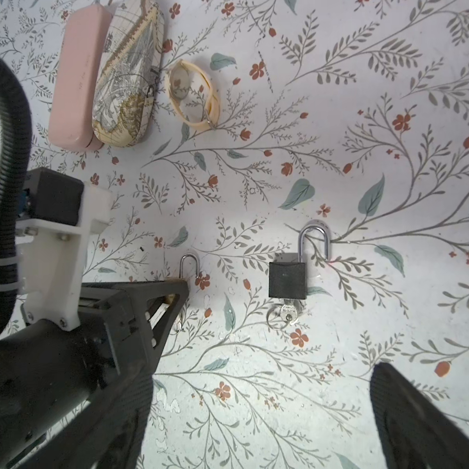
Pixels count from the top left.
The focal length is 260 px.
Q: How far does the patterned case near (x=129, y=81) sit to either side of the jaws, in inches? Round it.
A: left by 5
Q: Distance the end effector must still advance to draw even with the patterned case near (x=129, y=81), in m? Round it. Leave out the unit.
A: 0.25
